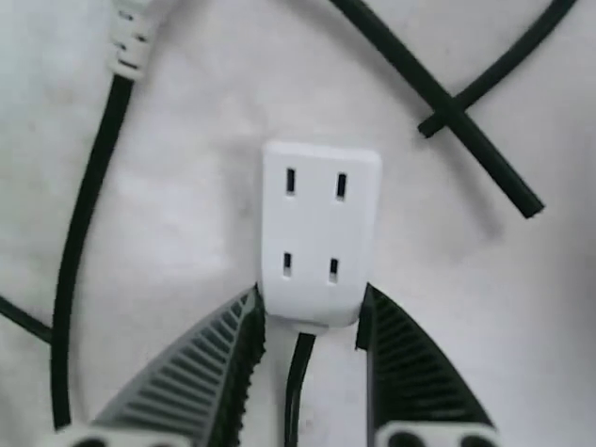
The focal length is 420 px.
Question: need distance point (x=29, y=403) to the outlet block seen at (x=320, y=224)
(in cm) Reply in plain English.
Answer: The Euclidean distance from point (x=29, y=403) to the outlet block seen at (x=320, y=224) measures 13.2 centimetres.

Question: Now determine: point (x=88, y=359) or the outlet block seen at (x=320, y=224), which is farther from the camera? Reply in plain English.
Answer: Between point (x=88, y=359) and the outlet block seen at (x=320, y=224), the one lying at greater depth is point (x=88, y=359).

Question: Give the depth of point (x=579, y=41) relative to the camera. (in cm) Reply in plain English.
Answer: The camera is separated from point (x=579, y=41) by 10.6 centimetres.

Question: Is point (x=29, y=403) at a shallower depth than point (x=290, y=191)? (yes/no)
Answer: no

